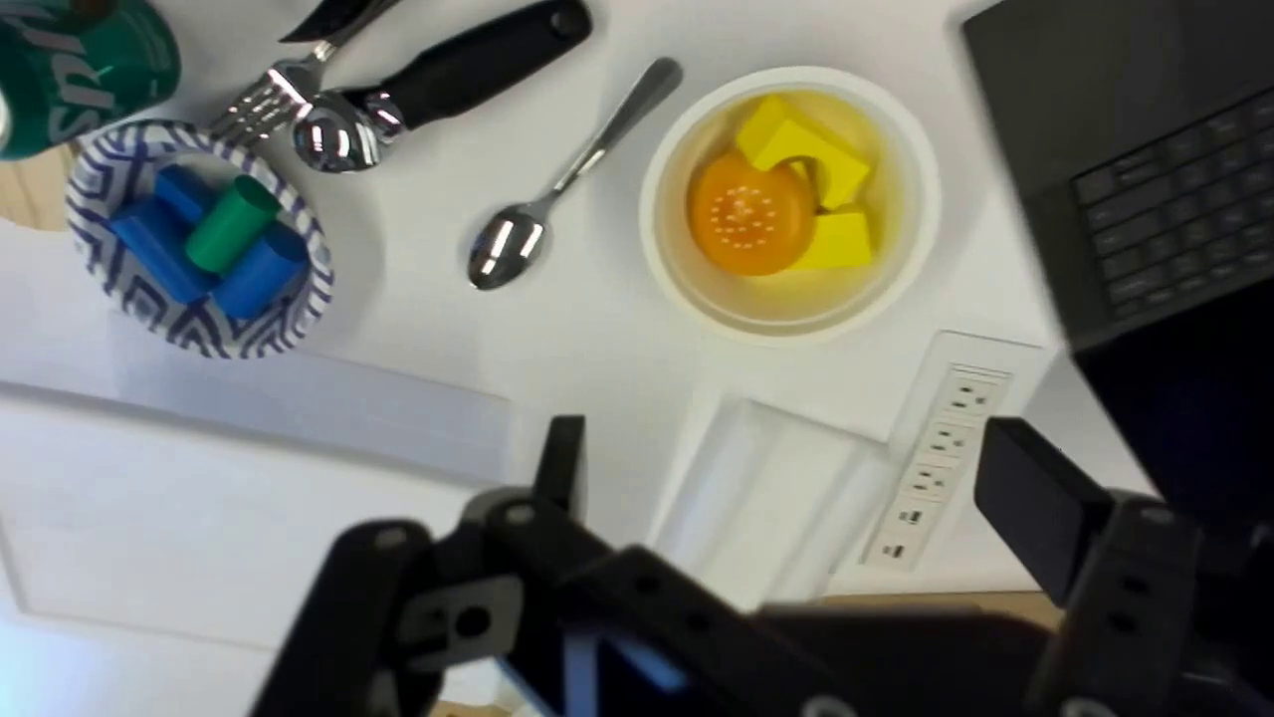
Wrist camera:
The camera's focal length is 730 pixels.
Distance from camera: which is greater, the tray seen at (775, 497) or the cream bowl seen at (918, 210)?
the tray
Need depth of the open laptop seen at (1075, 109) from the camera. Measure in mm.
about 410mm
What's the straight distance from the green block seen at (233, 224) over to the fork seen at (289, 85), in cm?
about 8.9cm
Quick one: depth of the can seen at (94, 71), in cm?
about 34.3cm
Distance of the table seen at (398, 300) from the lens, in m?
about 0.488m
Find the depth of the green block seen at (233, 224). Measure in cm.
about 42.7cm
